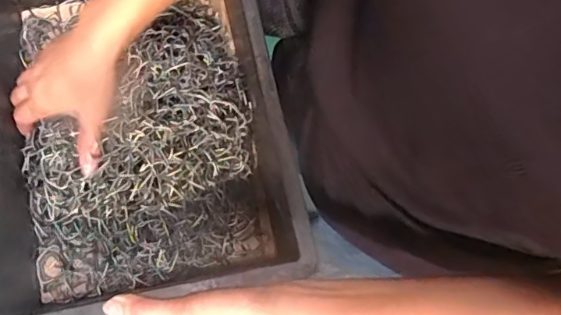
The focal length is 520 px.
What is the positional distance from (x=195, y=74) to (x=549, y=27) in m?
0.33

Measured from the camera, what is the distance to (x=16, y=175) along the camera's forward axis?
0.45 m

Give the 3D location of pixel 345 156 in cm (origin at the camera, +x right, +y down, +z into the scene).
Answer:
(4.7, -0.3, 41.6)

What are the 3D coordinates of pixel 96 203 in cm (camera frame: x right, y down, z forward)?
(-16.0, 4.0, 44.2)

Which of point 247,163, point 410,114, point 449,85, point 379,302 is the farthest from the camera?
point 247,163

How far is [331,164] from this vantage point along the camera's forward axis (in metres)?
0.43

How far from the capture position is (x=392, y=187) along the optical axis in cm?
38.8

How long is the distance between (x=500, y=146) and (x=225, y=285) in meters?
0.22

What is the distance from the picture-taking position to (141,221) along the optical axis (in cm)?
44.9

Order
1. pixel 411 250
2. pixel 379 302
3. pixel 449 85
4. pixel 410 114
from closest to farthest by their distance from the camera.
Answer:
pixel 449 85 → pixel 410 114 → pixel 379 302 → pixel 411 250

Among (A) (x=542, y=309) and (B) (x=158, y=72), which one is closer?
(A) (x=542, y=309)

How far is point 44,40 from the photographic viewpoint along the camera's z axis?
50.5 cm

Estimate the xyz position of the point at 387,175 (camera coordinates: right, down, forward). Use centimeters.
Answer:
(7.1, 1.0, 38.6)

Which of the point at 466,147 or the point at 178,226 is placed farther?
the point at 178,226

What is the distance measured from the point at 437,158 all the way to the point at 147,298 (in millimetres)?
213

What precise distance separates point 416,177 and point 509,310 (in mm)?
89

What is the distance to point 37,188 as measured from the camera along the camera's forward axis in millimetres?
452

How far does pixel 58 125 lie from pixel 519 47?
1.249 feet

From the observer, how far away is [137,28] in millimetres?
378

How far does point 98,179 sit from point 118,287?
9.7 cm

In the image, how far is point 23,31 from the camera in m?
0.50

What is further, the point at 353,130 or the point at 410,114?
the point at 353,130

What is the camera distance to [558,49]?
7.71 inches
